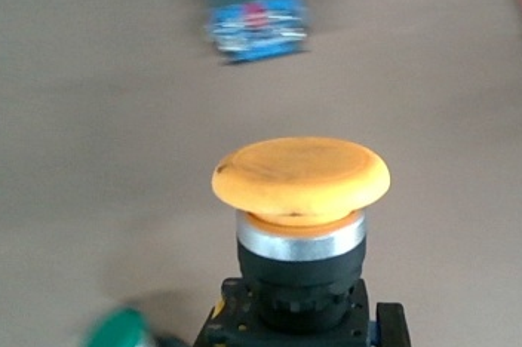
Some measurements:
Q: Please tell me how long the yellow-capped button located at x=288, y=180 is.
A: Approximately 3.8 cm.
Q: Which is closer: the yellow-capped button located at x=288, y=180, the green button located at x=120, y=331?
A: The yellow-capped button.
